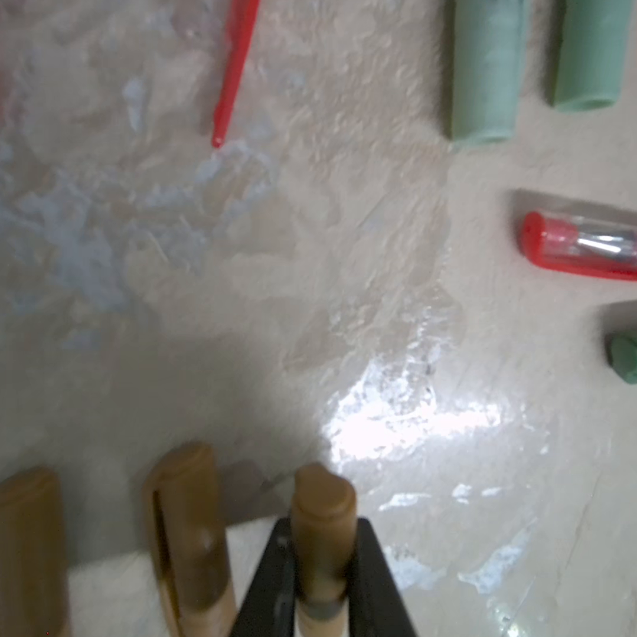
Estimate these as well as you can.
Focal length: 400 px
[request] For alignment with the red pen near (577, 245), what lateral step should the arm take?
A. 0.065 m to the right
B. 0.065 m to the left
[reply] A.
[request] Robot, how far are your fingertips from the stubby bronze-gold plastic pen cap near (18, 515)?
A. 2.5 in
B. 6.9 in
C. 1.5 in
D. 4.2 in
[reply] A.
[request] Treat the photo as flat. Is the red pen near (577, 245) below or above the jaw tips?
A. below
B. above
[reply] B.
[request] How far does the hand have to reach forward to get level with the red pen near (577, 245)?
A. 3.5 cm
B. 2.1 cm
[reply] A.
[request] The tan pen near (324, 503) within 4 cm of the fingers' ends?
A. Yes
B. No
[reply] A.
